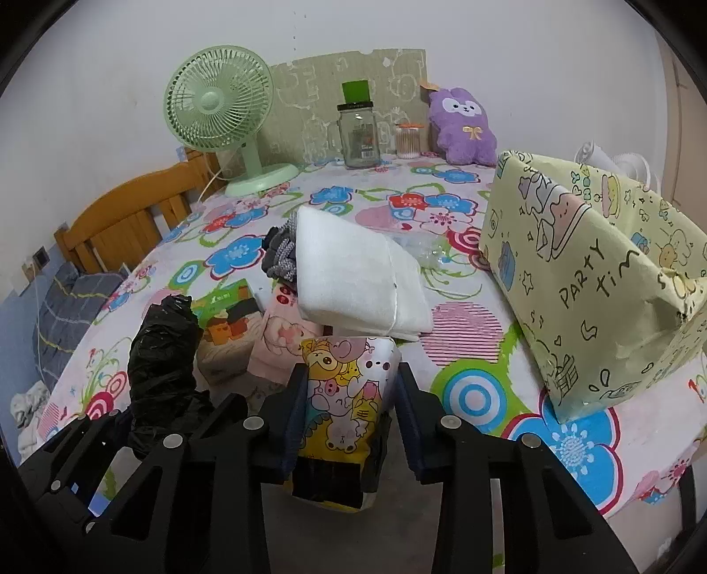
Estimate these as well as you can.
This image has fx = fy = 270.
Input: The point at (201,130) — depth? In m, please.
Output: 0.360
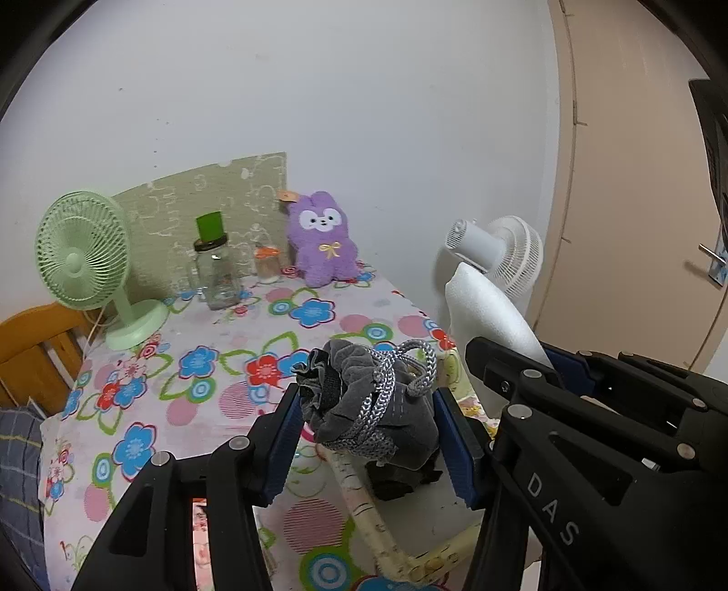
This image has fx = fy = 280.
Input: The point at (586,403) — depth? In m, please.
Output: 0.061
